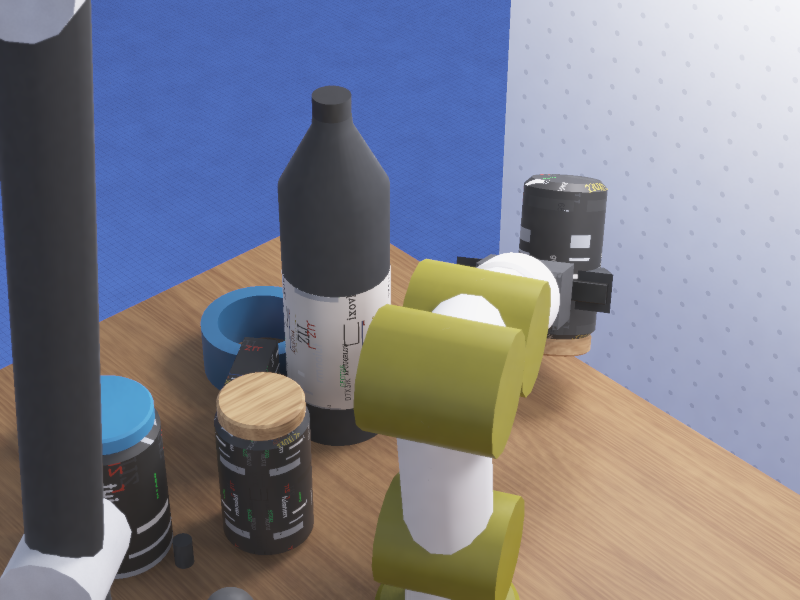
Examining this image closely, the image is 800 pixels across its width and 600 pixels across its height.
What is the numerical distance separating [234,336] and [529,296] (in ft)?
1.491

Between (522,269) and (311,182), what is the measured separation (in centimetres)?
17.7

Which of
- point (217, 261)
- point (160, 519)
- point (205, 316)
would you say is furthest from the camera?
point (217, 261)

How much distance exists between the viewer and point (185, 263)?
290.2 centimetres

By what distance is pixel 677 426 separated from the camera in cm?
135.1

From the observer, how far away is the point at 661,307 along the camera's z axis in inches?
67.36

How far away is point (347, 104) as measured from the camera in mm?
1178

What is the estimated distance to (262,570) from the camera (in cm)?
121.2

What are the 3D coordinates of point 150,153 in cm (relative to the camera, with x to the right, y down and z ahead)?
(-51.1, -30.0, 322.3)

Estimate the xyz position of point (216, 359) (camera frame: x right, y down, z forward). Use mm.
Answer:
(-160, 52, 1370)

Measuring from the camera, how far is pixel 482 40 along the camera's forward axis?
3.641 m

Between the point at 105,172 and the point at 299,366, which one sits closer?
the point at 299,366

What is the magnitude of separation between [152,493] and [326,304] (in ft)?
0.664

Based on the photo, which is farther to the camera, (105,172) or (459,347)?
(105,172)

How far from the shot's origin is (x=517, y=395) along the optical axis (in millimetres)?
1001

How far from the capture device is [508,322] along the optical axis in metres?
1.043

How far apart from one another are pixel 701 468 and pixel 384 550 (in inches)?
13.85

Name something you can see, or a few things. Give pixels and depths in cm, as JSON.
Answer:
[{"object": "jar", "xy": [264, 463], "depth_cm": 116.2}, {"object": "cap", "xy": [183, 550], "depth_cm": 120.1}]
